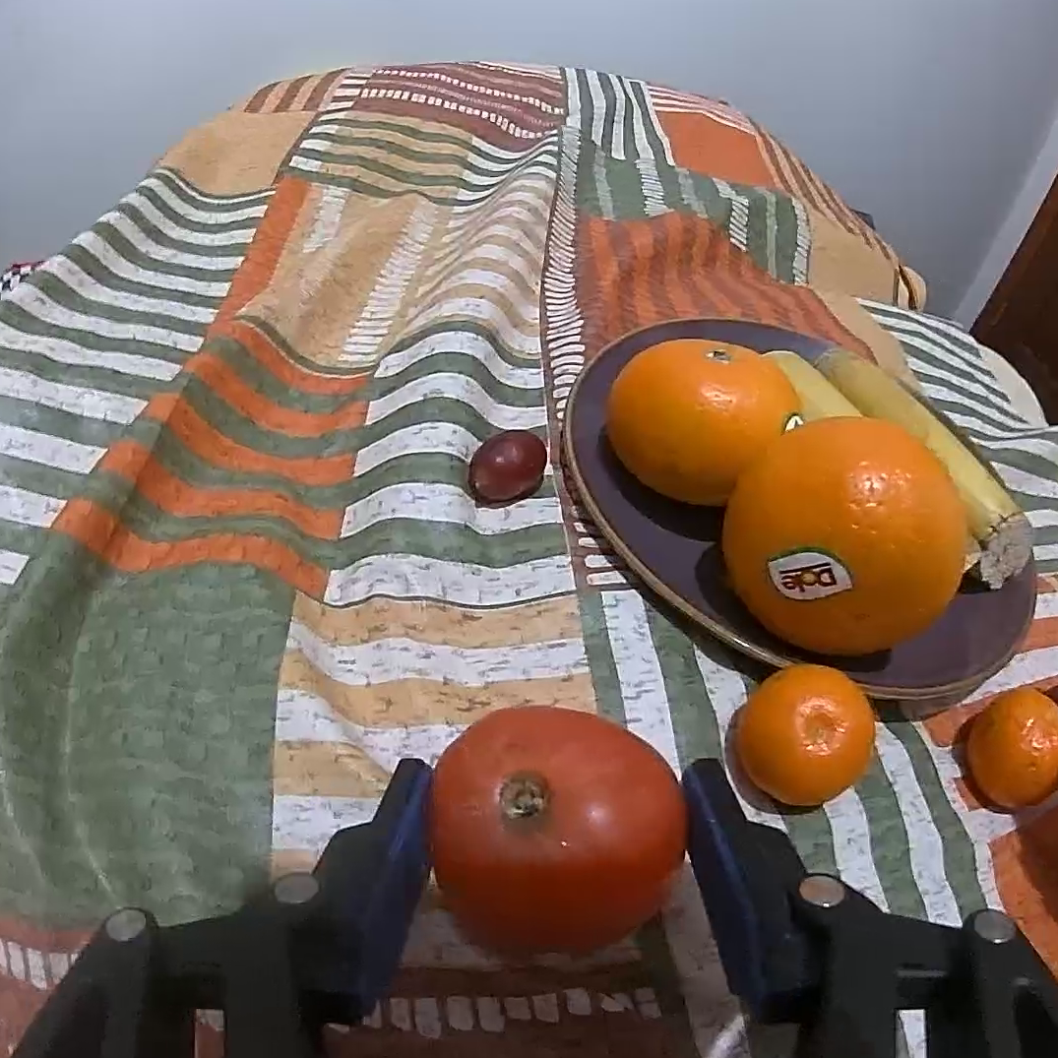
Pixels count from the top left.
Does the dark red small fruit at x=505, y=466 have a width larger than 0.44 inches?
Yes.
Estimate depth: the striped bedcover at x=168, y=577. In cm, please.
14.1 centimetres from the camera.
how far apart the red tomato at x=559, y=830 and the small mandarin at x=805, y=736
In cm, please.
Roughly 6.6 centimetres.
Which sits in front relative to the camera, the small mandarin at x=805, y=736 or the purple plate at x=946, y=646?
Going with the small mandarin.
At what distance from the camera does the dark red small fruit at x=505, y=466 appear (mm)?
That's 179 millimetres.
